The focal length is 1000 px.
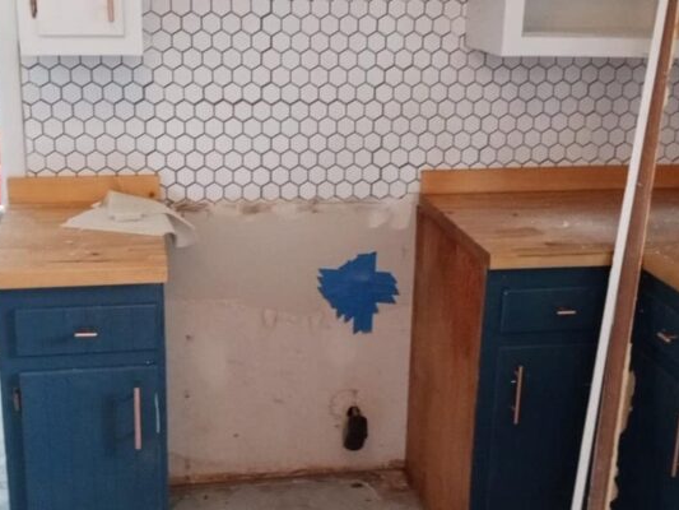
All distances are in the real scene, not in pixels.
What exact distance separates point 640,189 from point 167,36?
1207 millimetres

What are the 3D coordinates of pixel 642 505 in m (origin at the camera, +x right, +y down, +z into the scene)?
(0.69, 0.57, 2.30)

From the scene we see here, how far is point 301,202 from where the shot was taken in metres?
2.72

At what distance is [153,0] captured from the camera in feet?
8.12

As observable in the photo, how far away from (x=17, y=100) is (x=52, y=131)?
0.12 metres

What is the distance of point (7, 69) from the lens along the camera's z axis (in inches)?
97.6

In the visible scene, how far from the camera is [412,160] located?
2.73 meters

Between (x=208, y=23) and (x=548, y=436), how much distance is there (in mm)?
1314

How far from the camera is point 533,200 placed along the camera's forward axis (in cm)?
269

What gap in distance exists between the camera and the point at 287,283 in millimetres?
2763

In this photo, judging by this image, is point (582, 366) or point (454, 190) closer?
point (582, 366)

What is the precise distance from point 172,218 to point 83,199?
263mm

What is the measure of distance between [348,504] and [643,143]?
132 cm

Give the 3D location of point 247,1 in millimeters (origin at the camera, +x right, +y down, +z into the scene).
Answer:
(-231, -638, 2530)

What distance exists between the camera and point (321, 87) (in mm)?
2631

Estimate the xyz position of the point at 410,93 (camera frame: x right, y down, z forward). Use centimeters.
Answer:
(19, -43, 268)

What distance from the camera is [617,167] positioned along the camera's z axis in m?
2.84

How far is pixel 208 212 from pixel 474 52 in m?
0.83

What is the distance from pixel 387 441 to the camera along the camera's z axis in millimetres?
2974

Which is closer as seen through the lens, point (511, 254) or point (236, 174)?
point (511, 254)
